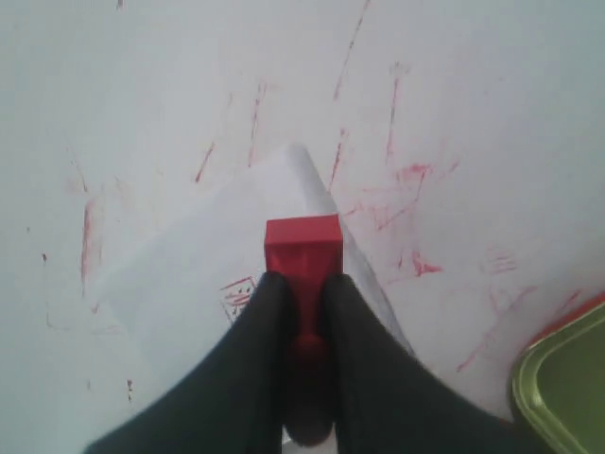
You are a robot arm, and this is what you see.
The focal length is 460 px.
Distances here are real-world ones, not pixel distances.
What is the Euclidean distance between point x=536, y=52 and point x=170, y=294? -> 0.176 metres.
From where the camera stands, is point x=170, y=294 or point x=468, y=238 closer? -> Point x=468, y=238.
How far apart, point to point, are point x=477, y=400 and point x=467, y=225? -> 0.071 metres.
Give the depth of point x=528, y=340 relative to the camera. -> 0.171 metres.
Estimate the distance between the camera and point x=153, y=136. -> 0.198 metres.
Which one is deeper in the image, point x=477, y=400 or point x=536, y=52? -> Point x=477, y=400.
